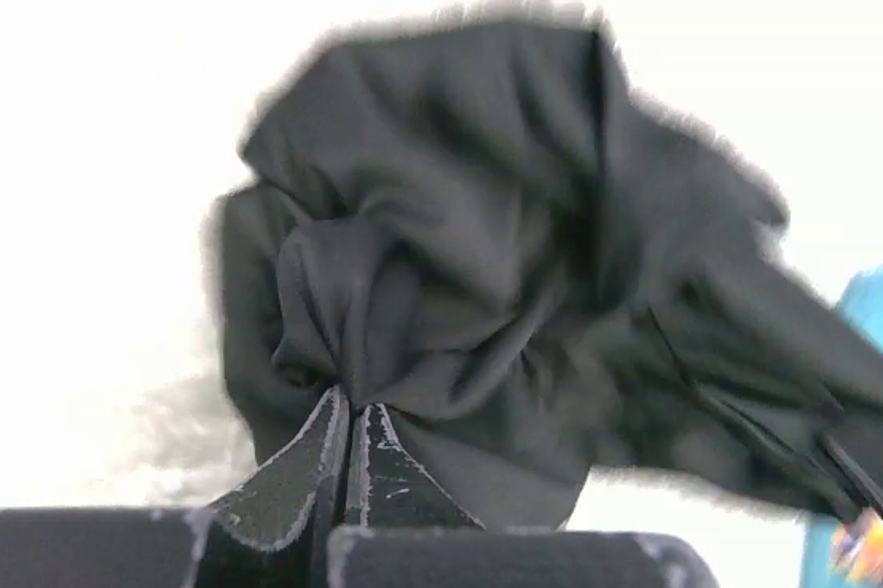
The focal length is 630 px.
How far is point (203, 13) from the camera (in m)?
0.22
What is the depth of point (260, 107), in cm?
23.6
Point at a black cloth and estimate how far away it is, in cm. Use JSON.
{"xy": [474, 239], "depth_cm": 23.7}
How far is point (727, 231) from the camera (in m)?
0.24
